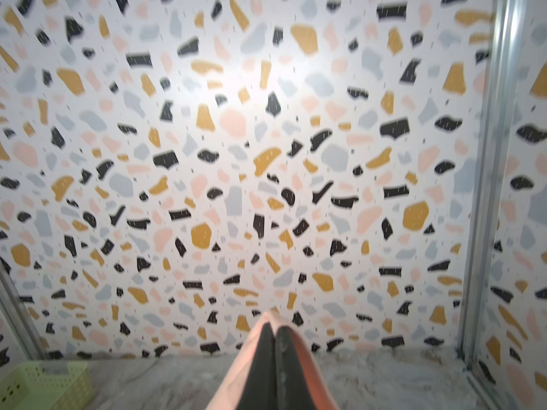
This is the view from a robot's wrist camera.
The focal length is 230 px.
Question: Quick one: depth of point x=199, y=364? Measure in millimeters.
Answer: 619 mm or so.

Question: Point x=243, y=170 — depth? Measure in millimeters.
Answer: Roughly 517 mm.

Question: Depth to point x=24, y=152, please. Measure in millimeters.
Answer: The depth is 539 mm.

